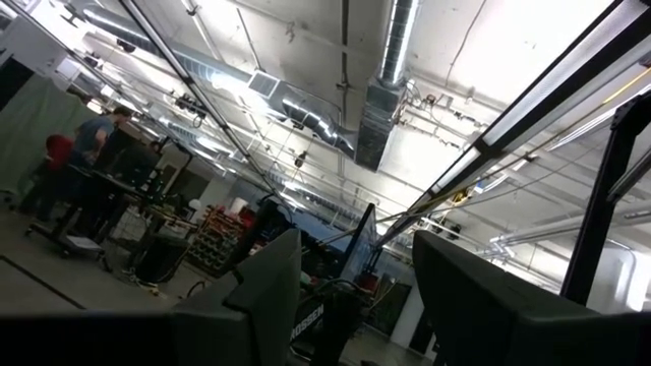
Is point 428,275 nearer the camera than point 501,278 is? no
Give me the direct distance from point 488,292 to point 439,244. Straight line: 2.7 cm.
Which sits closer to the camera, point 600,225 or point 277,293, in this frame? That's point 277,293.
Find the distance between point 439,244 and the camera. About 9.1 cm from the camera.
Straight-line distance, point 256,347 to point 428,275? Estimated: 5.1 cm.
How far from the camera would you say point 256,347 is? Roughly 6.2 cm from the viewpoint.
